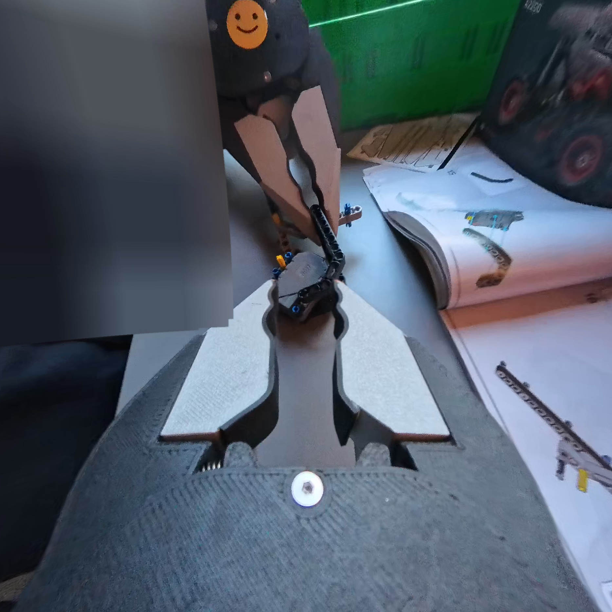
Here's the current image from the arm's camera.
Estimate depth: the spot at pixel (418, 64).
26.9 cm
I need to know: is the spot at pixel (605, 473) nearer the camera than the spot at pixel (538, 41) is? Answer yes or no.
yes
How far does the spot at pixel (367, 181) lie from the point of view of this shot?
28.0 cm
